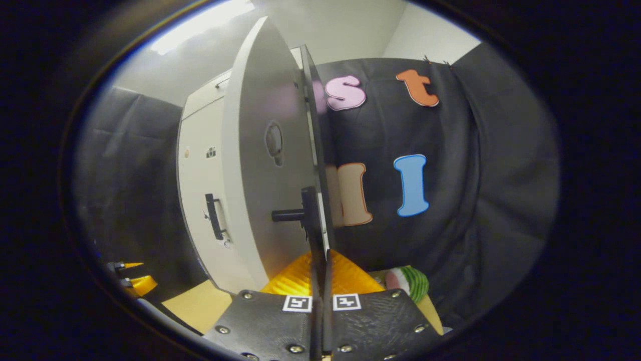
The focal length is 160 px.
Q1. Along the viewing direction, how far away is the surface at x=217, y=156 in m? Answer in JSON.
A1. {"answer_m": 0.363}

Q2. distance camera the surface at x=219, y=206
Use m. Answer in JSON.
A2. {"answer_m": 0.371}

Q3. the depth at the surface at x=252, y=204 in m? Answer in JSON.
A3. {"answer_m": 0.098}

